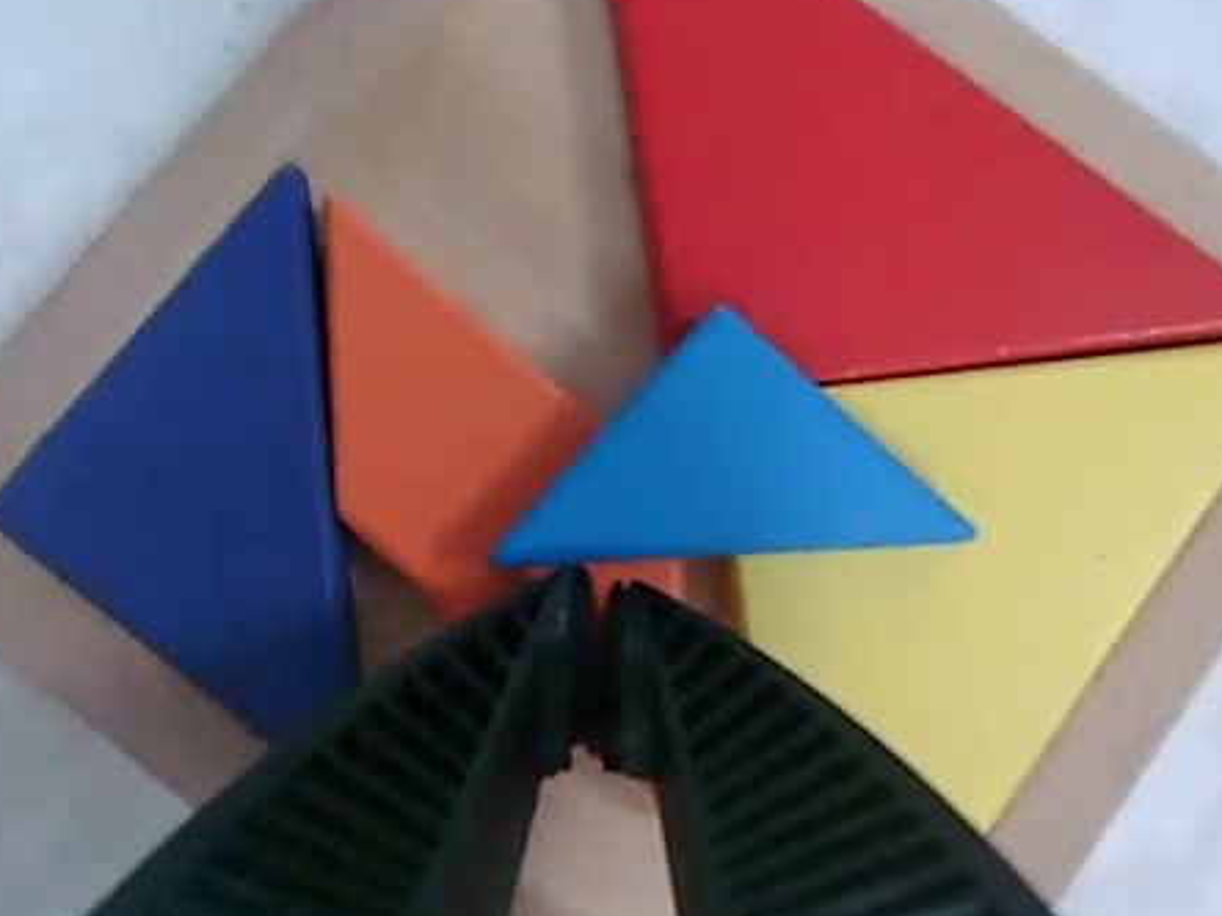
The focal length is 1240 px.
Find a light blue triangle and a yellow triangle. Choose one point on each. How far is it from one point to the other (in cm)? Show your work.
Light blue triangle: pixel (732, 475), depth: about 12.9 cm
Yellow triangle: pixel (1038, 533), depth: about 13.5 cm
Offset across the image: about 3.4 cm
Depth offset = 13.5 - 12.9 = 0.6 cm
Distance = sqrt(offset across the image^2 + depth offset^2) = sqrt(3.4^2 + 0.6^2) = 3.5 cm
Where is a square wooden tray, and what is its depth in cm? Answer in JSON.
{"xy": [497, 92], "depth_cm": 14.2}
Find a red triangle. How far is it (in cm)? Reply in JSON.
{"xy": [842, 144], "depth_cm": 14.0}
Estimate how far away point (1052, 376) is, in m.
0.138
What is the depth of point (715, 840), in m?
0.092
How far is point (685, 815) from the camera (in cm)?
9.4
